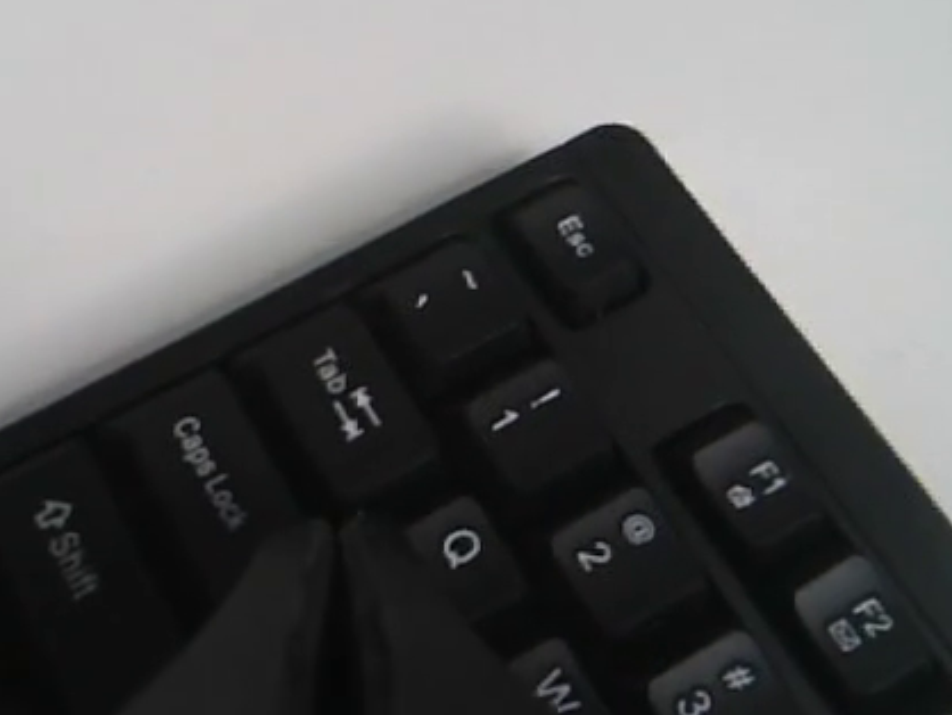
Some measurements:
Looking at the gripper, is the keyboard located at (545,376) off to its left or its right? -> right
I want to point straight at the keyboard located at (545,376). In my camera view, up or down? -> up
What distance separates the keyboard located at (545,376) from the camera? Answer in cm. Number only. -> 14.0
